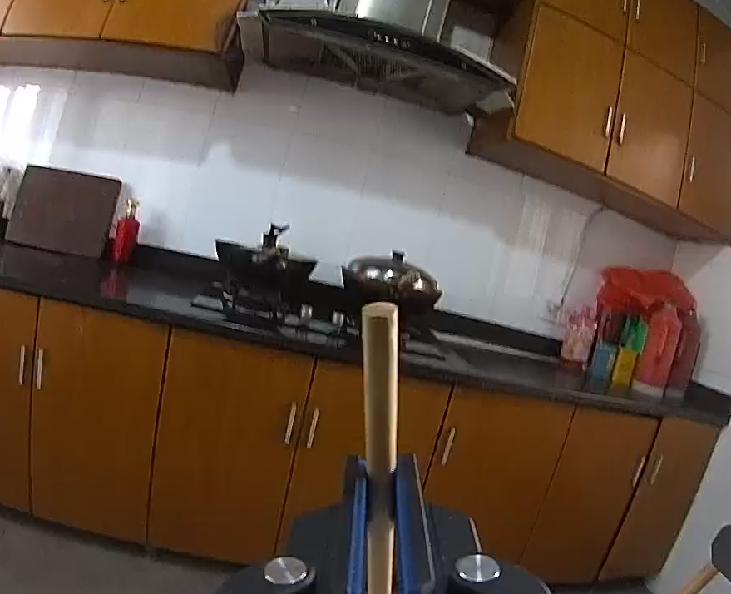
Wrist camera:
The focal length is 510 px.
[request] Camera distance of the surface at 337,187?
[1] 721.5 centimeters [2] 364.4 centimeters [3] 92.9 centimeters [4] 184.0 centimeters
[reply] [4] 184.0 centimeters
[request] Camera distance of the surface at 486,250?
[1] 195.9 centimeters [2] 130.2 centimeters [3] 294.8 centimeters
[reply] [1] 195.9 centimeters
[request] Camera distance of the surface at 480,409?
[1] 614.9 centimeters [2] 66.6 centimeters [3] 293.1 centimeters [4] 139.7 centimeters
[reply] [4] 139.7 centimeters
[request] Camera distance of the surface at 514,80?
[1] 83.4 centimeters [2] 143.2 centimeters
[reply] [2] 143.2 centimeters
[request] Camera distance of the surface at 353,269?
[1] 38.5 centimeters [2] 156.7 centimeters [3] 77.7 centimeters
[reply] [2] 156.7 centimeters
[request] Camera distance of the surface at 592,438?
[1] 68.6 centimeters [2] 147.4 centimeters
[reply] [2] 147.4 centimeters
